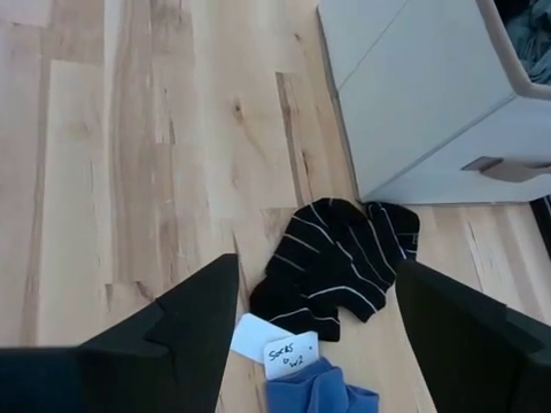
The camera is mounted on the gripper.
[request] At what distance from the camera does the point at (387, 169) appear? (in cm) Roughly is fine. Tell me briefly.
[reply] About 35 cm from the camera.
[request] From where the camera stands, is the point at (147, 113) or the point at (327, 369) closer? Tell me briefly.
[reply] The point at (327, 369) is closer.
[request] When you look at this picture and think about how far things are from the camera, which would you say is nearer, the point at (538, 226) or the point at (325, 213)? Tell me briefly.
[reply] The point at (325, 213) is nearer the lens.
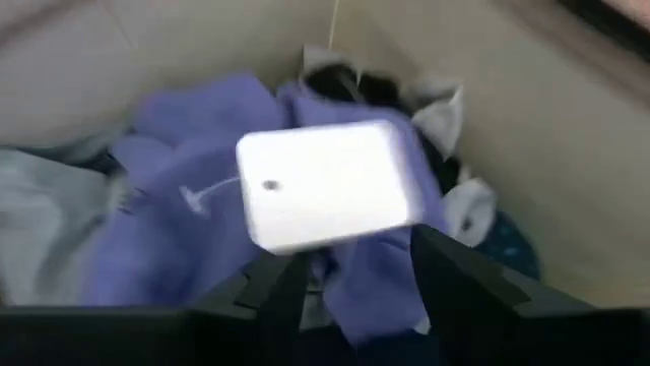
[request] At what distance from the camera does the point at (49, 267) appear? (in cm) Roughly is fine. Tell me briefly.
[reply] About 14 cm from the camera.
[request] From where the camera stands, is the point at (215, 44) or the point at (551, 236) closer? Tell me briefly.
[reply] The point at (215, 44) is closer.
[request] When you look at this picture and think about how far things are from the camera, which would you say is nearer, the point at (24, 233) or the point at (305, 24)? Tell me briefly.
[reply] The point at (24, 233) is nearer the lens.
